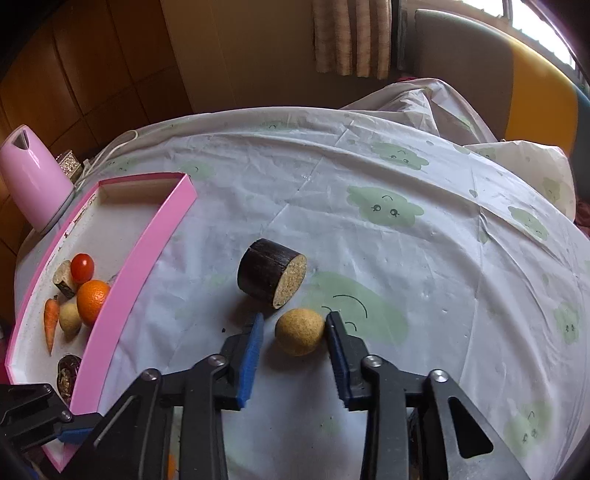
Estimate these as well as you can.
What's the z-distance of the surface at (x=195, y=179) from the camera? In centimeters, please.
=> 23.0 centimeters.
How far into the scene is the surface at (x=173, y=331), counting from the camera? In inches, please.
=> 5.2 inches.
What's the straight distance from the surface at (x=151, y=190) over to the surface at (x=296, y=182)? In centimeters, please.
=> 16.2 centimeters.
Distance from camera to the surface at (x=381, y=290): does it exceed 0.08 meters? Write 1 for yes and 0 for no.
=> 1
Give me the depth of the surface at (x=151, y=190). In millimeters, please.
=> 209 millimeters.
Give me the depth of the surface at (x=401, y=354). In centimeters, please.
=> 11.2 centimeters.
